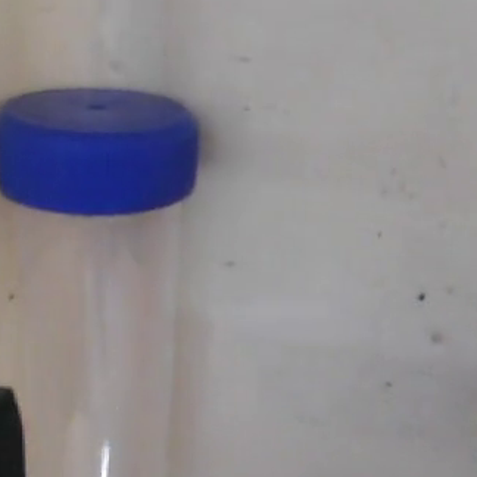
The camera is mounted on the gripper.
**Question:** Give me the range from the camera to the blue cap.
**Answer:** approx. 111mm

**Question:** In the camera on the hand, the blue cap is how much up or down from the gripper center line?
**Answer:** up 46mm

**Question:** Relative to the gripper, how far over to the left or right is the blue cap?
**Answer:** left 24mm

